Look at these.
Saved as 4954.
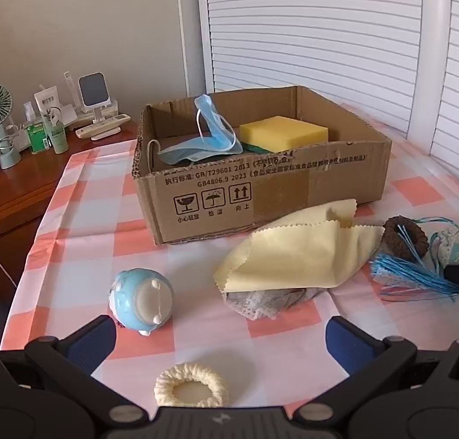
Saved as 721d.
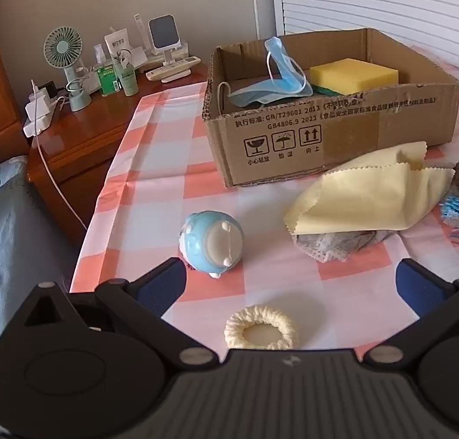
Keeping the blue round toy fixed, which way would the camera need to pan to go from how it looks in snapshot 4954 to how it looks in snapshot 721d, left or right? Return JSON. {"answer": "left"}
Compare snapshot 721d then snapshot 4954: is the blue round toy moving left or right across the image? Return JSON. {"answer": "left"}
